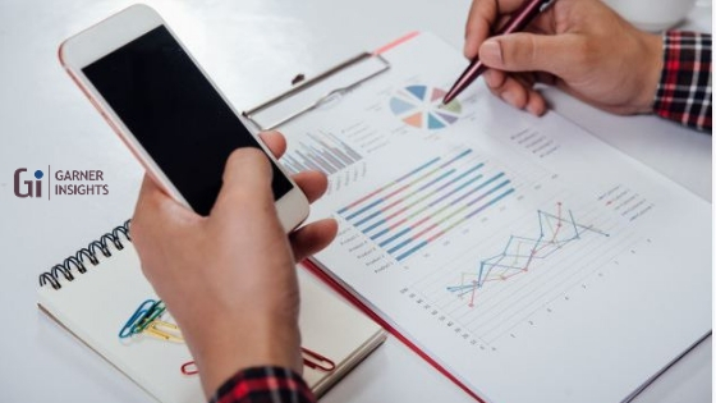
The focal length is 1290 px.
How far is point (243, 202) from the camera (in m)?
0.60
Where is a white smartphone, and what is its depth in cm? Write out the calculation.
Location: (166, 110)
Edge pixels: (85, 31), (287, 230)
Size in the image = √((287 - 85)² + (230 - 31)²) = 284 px
Actual size ≈ 14.4 cm
Depth = focal length × actual size / size in the image = 1290 × 14.4 / 284 = 65.4 cm
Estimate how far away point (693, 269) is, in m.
0.72
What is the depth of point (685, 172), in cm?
79.0
